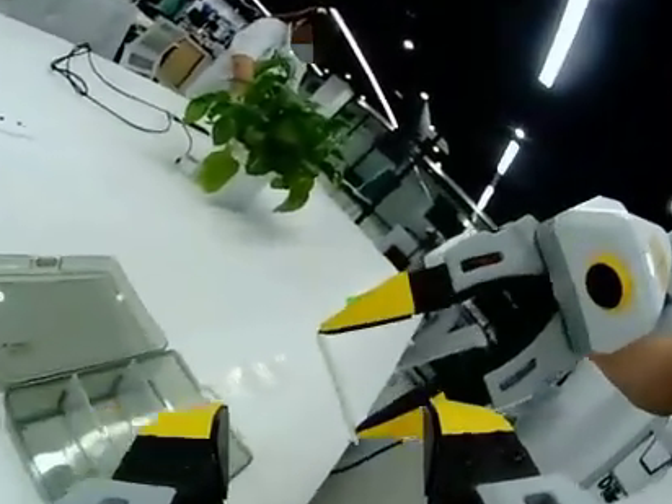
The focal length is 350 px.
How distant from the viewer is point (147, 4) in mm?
2471

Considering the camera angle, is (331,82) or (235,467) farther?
(331,82)

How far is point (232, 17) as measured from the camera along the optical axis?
424.8cm

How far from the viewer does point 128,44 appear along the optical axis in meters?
1.889

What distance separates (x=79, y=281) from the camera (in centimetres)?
24.6

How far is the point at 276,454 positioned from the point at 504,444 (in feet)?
1.016

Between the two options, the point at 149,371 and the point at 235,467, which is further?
the point at 149,371

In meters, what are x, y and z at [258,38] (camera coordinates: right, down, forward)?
(-0.339, -0.965, 1.307)

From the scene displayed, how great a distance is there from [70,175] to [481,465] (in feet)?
1.669

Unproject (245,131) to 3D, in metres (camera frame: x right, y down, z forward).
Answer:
(-0.170, -0.229, 0.608)

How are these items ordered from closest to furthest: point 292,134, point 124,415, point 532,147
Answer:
point 124,415
point 292,134
point 532,147

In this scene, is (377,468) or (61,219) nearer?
(61,219)

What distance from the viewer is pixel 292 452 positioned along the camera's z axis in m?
0.332

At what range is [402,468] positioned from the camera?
33.7 cm

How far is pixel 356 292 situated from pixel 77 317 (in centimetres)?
79.8

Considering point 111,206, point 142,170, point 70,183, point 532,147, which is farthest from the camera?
point 532,147

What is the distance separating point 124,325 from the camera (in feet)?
0.840

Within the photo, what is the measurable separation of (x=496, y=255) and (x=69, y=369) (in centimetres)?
27.4

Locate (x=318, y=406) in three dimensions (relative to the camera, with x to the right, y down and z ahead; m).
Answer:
(-0.022, 0.211, 0.436)

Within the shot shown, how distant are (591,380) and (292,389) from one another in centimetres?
246.4

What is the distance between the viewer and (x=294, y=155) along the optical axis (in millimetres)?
640

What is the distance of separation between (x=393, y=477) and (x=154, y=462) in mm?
352

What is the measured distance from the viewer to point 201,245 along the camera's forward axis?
1.691 feet
